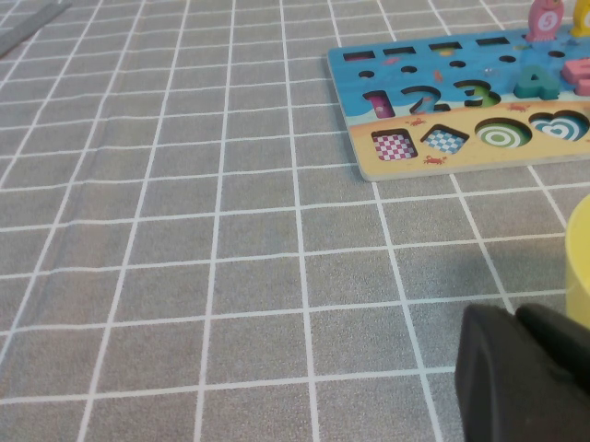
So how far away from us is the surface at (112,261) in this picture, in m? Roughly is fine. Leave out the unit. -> 0.33
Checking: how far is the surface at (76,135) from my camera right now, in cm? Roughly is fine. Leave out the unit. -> 44
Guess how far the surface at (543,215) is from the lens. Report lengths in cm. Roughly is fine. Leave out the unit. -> 32
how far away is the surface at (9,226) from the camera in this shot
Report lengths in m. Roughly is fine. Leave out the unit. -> 0.36
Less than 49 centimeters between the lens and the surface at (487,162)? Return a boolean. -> true
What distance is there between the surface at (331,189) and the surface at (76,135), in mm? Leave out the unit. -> 214
